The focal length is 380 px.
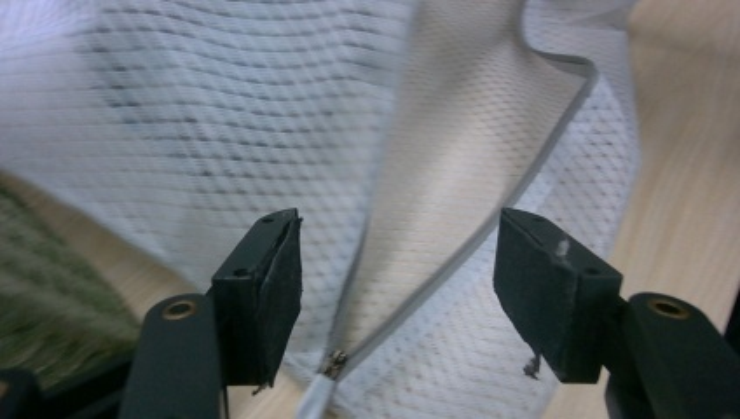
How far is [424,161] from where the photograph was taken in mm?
214

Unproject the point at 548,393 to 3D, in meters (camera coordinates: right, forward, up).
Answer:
(0.074, 0.157, -0.077)

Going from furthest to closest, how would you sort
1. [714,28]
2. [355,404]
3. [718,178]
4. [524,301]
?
[714,28]
[718,178]
[355,404]
[524,301]

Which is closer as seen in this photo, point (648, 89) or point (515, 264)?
point (515, 264)

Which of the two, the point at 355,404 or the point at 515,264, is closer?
the point at 515,264

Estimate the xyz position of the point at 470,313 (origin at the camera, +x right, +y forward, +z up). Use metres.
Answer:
(0.045, 0.171, -0.047)

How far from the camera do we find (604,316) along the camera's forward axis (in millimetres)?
69

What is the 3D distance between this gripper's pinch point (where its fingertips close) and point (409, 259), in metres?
0.074

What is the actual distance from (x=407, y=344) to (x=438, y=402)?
2.5 cm

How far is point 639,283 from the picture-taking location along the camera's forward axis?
0.184 metres

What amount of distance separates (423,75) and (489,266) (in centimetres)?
13.3

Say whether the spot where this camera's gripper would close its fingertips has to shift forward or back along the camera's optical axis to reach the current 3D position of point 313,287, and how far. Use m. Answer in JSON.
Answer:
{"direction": "forward", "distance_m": 0.056}

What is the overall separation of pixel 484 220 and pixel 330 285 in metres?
0.086

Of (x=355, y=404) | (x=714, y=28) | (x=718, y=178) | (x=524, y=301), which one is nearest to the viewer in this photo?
(x=524, y=301)

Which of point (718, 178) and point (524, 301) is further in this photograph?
point (718, 178)

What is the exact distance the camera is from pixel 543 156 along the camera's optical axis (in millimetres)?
215

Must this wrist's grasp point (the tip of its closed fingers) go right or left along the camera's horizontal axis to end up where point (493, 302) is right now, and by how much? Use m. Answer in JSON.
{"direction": "right", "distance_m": 0.047}

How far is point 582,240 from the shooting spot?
19.2 cm

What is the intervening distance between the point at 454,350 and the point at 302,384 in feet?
0.216

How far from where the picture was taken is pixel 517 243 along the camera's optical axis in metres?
0.088

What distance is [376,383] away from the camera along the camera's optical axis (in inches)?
6.14

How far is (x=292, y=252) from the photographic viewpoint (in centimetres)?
9.1

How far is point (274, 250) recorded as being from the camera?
0.081 m

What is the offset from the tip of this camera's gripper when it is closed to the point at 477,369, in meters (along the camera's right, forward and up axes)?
(0.036, 0.046, -0.060)

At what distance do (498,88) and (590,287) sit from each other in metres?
0.204

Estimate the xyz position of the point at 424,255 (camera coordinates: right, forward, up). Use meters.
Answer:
(0.027, 0.187, -0.023)

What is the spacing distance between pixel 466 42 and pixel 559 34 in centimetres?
6.9
